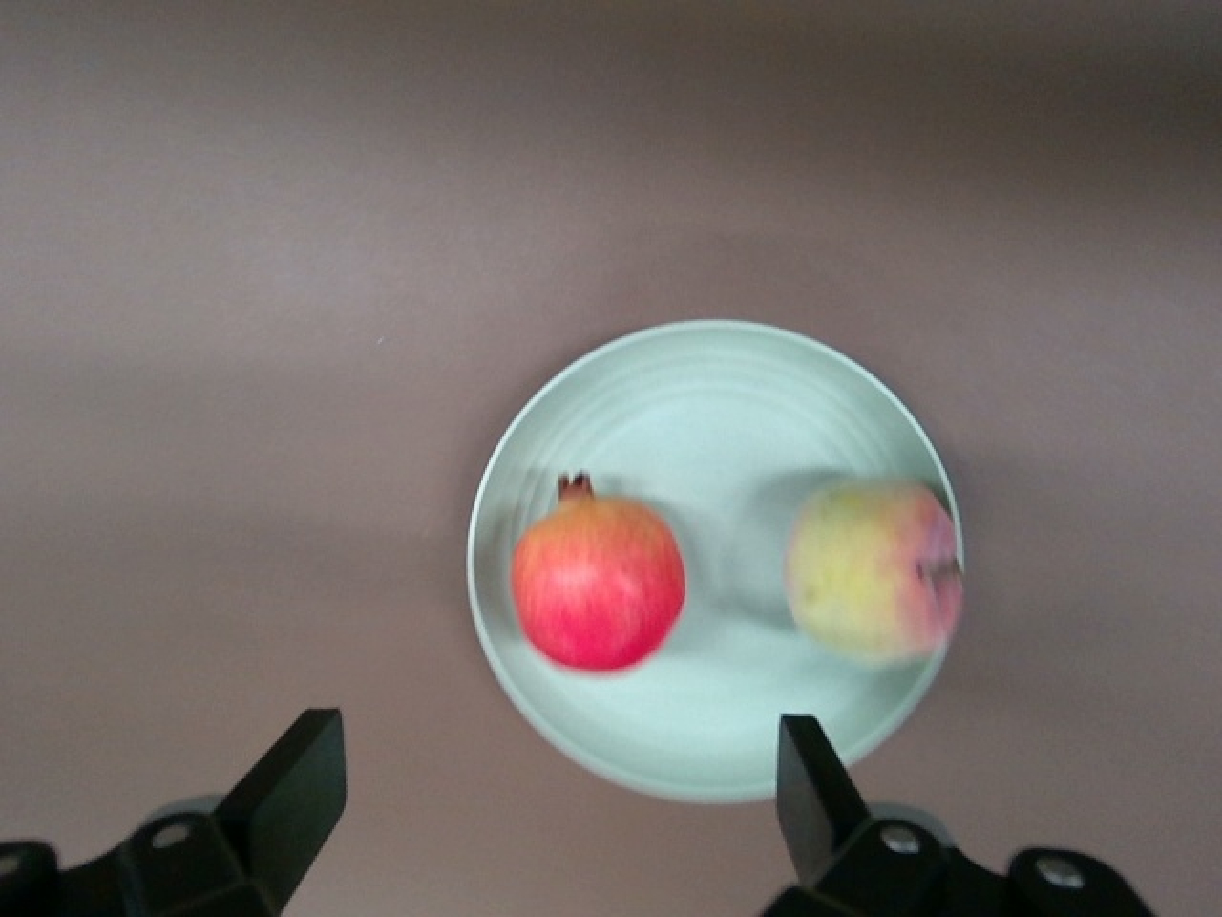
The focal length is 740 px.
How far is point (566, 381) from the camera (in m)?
0.346
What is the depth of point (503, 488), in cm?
36.0
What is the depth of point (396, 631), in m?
0.386
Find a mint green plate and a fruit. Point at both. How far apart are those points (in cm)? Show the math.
Mint green plate: at (715, 421), depth ~ 35.3 cm
Fruit: at (596, 577), depth ~ 30.4 cm
Difference across the image ~ 8.7 cm
Depth difference = 35.3 - 30.4 = 4.9 cm
Distance = sqrt(difference across the image**2 + depth difference**2) = sqrt(8.7**2 + 4.9**2) = 10.0 cm
